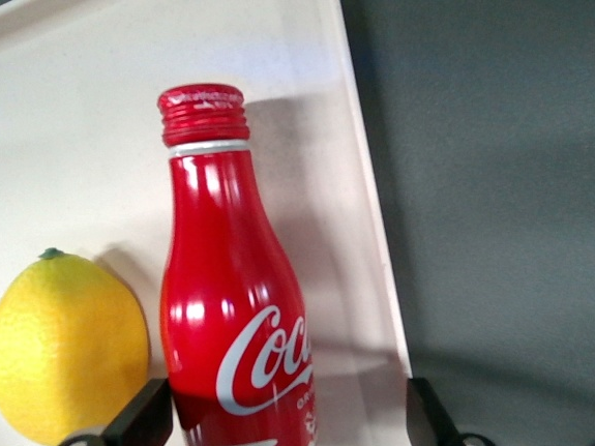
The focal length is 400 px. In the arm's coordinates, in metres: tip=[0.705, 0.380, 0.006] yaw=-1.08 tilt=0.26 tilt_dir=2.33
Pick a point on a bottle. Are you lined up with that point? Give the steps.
Bottle: pixel (234, 311)
Where the gripper would land: (284, 385)
Offset right in the image ≈ -0.004 m
Offset up in the image ≈ 0.041 m
Image right, in the arm's axes = (cos(yaw), sin(yaw)) = (cos(-1.08), sin(-1.08)) = (0.471, -0.882)
Image up, in the arm's axes = (-sin(yaw), cos(yaw)) = (0.882, 0.471)
Move = offset right × image right + offset up × image up = -0.004 × (0.471, -0.882) + 0.041 × (0.882, 0.471) = (0.034, 0.023) m
New position = tip + move = (0.705, 0.380) + (0.034, 0.023) = (0.739, 0.403) m
Length of the move = √(0.034² + 0.023²) = 0.041 m
Lined up (within 0.02 m)? 0.041 ≥ 0.02, so no
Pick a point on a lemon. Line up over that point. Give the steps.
Lemon: pixel (68, 347)
Where the gripper would land: (284, 385)
Offset right in the image ≈ -0.075 m
Offset up in the image ≈ 0.019 m
Image right, in the arm's axes = (cos(yaw), sin(yaw)) = (cos(-1.08), sin(-1.08)) = (0.471, -0.882)
Image up, in the arm's axes = (-sin(yaw), cos(yaw)) = (0.882, 0.471)
Move = offset right × image right + offset up × image up = -0.075 × (0.471, -0.882) + 0.019 × (0.882, 0.471) = (-0.019, 0.075) m
New position = tip + move = (0.705, 0.380) + (-0.019, 0.075) = (0.686, 0.455) m
Length of the move = √((-0.019)² + 0.075²) = 0.077 m
Lined up before the move (within 0.02 m)? 0.077 ≥ 0.02, so no
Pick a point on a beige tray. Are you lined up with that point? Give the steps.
Beige tray: pixel (79, 124)
Where the gripper would land: (284, 385)
Offset right in the image ≈ -0.101 m
Offset up in the image ≈ 0.104 m
Image right, in the arm's axes = (cos(yaw), sin(yaw)) = (cos(-1.08), sin(-1.08)) = (0.471, -0.882)
Image up, in the arm's axes = (-sin(yaw), cos(yaw)) = (0.882, 0.471)
Move = offset right × image right + offset up × image up = -0.101 × (0.471, -0.882) + 0.104 × (0.882, 0.471) = (0.044, 0.138) m
New position = tip + move = (0.705, 0.380) + (0.044, 0.138) = (0.749, 0.518) m
Length of the move = √(0.044² + 0.138²) = 0.145 m
Lined up (within 0.02 m)? 0.145 ≥ 0.02, so no
